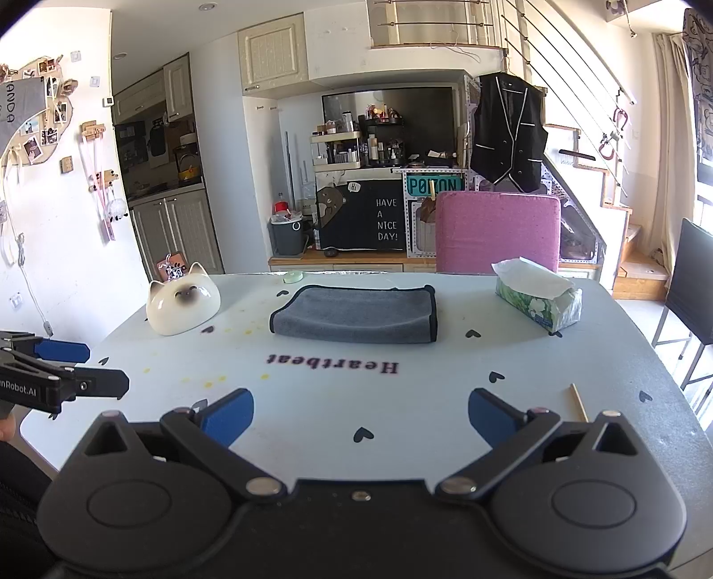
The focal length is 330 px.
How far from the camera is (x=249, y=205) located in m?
2.171

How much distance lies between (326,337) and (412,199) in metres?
1.609

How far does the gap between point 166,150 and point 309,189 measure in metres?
1.534

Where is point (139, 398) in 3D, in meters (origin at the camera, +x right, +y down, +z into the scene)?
(-0.381, 0.152, 0.456)

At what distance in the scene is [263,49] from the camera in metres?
1.560

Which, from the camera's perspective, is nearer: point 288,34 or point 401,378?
point 401,378

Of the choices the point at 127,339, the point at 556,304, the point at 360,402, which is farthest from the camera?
the point at 127,339

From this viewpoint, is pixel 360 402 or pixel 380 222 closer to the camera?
pixel 360 402

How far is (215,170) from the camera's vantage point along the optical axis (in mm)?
2068

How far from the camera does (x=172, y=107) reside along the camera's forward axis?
6.097ft

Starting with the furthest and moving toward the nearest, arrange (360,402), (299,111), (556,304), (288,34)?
(299,111), (288,34), (556,304), (360,402)

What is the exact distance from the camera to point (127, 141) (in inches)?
93.69

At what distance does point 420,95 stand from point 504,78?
0.725 metres

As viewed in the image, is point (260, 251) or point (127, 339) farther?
point (260, 251)

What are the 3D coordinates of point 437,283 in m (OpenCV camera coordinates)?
(0.166, -0.058, 0.732)

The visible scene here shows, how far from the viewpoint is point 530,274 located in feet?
1.872

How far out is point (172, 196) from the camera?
2.232 meters

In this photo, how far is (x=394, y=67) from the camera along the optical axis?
5.053 ft

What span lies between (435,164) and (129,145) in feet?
9.836

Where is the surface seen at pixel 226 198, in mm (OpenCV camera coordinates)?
(-994, -799, 2173)

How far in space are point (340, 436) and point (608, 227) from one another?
7.469 feet

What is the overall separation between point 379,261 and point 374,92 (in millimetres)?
1254

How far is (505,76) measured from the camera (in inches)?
55.63
